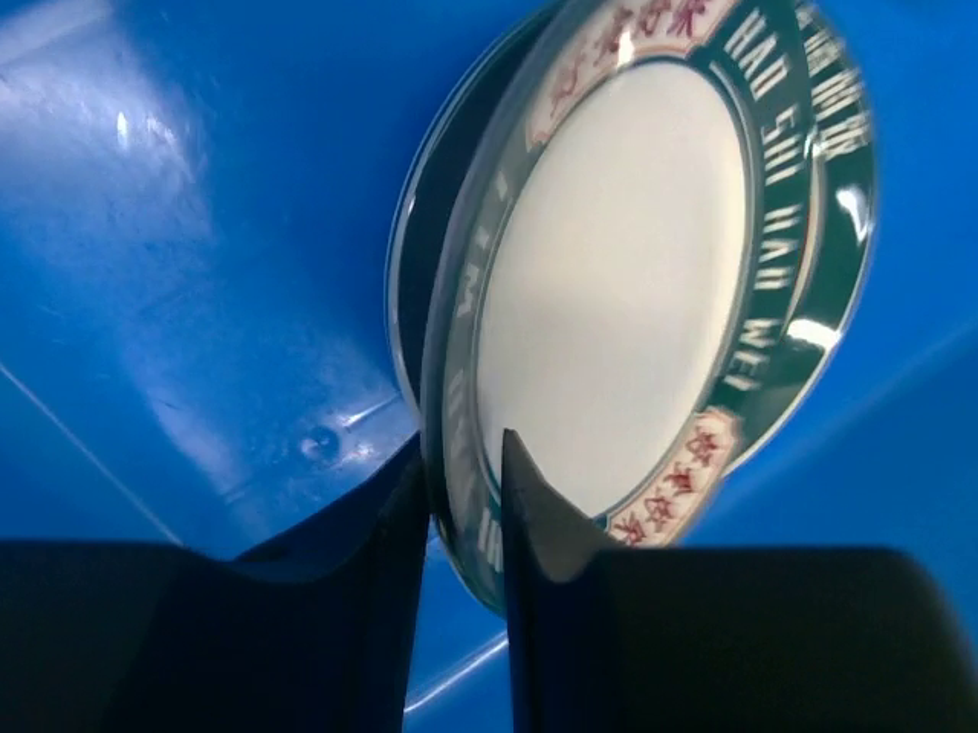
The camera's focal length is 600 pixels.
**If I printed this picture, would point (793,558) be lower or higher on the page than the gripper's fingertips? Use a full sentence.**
In the picture, point (793,558) appears lower than the gripper's fingertips.

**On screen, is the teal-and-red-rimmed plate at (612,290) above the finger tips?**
Yes.

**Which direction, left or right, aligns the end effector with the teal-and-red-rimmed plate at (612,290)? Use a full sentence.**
To bring the tool in line with the teal-and-red-rimmed plate at (612,290), nudge it right.

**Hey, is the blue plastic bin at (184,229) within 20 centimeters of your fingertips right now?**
yes

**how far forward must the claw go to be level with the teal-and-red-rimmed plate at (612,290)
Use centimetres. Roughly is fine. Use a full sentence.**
Moving straight along its axis, the tool tip reaches the level of the teal-and-red-rimmed plate at (612,290) after 6 centimeters.

